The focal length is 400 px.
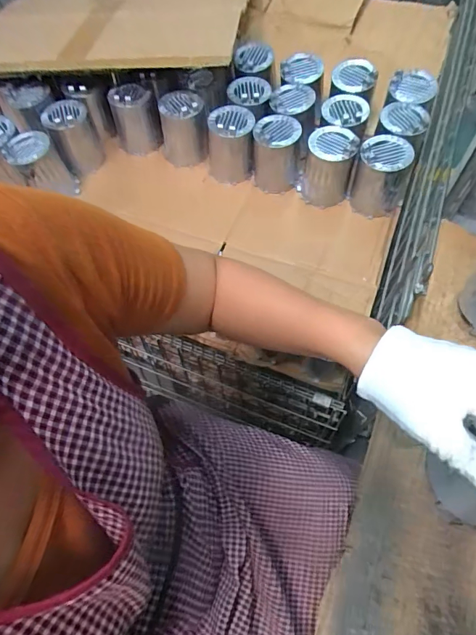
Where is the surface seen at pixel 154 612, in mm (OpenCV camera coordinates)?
(-83, 291, 400)

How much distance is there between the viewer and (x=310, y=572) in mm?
546

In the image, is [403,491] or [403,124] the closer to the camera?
[403,491]

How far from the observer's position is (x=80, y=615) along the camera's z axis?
256 mm

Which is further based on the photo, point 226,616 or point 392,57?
point 392,57

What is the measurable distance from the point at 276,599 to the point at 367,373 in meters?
0.396

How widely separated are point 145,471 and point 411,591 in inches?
10.83

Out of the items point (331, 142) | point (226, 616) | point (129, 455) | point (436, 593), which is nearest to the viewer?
point (129, 455)

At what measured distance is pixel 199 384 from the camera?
40.76 inches

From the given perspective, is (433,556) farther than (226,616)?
No

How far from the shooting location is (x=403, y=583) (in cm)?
37.9

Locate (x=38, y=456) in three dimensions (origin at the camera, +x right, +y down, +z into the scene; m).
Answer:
(-0.118, 0.082, 0.239)

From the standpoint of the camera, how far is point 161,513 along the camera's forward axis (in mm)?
436

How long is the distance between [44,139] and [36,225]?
61.2 centimetres

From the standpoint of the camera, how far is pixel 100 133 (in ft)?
2.889

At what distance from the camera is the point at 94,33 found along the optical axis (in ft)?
3.104

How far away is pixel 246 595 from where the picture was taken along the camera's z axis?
0.504 metres

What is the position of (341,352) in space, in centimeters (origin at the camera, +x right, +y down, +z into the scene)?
(8.3, 2.8, 32.3)

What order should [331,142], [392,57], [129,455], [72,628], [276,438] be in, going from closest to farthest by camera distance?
[72,628], [129,455], [276,438], [331,142], [392,57]

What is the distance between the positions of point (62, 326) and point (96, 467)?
0.330 feet

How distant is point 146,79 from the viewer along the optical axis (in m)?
0.819

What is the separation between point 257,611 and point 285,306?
15.93 inches

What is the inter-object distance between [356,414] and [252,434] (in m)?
0.710
